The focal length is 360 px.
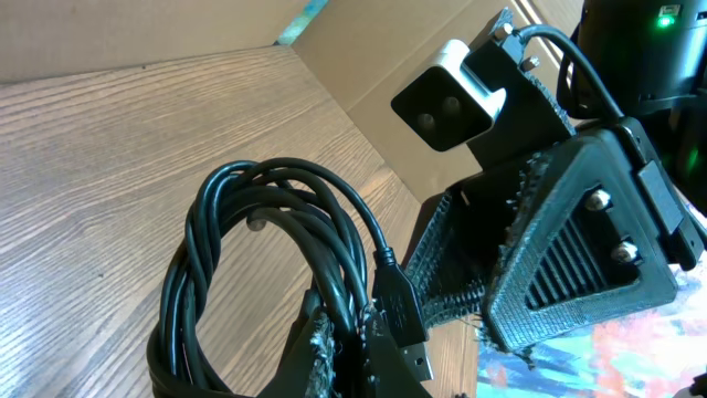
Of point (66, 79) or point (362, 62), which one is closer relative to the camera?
point (66, 79)

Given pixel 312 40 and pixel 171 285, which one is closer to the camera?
pixel 171 285

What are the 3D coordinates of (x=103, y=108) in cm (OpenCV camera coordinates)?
(-30.7, -11.1, 43.4)

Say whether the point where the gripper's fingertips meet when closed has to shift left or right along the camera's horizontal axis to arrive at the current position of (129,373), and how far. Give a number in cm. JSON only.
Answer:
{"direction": "left", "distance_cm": 20.2}

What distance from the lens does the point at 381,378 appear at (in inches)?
2.36

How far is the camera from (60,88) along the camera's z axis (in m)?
0.41

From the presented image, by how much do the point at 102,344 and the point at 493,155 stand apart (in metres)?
0.36

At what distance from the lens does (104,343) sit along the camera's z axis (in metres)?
0.32

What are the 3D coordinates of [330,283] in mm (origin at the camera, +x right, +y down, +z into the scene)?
(-6, 21, 91)

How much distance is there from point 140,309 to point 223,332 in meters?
0.09

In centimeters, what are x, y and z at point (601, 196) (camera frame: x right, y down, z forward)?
(8.6, -0.1, 12.4)

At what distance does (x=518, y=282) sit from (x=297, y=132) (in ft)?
2.11

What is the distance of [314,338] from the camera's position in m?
0.07

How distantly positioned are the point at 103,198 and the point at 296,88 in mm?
499

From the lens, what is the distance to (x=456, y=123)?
158mm

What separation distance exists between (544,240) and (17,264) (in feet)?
1.31

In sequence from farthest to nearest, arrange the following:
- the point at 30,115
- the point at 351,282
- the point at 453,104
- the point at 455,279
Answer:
the point at 30,115 → the point at 455,279 → the point at 453,104 → the point at 351,282

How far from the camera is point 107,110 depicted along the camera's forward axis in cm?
43.8

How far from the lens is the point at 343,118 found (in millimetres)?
878

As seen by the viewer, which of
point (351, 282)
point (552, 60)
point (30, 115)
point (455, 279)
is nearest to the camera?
point (351, 282)

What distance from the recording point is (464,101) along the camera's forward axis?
151mm

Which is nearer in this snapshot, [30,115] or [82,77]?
[30,115]

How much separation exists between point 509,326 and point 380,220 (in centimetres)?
65.8

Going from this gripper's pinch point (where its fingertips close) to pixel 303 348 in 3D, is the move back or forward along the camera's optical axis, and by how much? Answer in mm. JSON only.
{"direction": "back", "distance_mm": 26}

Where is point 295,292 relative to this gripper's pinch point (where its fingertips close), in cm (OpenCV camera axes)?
(-8.2, 9.6, 40.7)

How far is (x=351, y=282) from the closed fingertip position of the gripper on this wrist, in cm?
1.1

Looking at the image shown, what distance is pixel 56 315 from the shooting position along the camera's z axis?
0.30 m
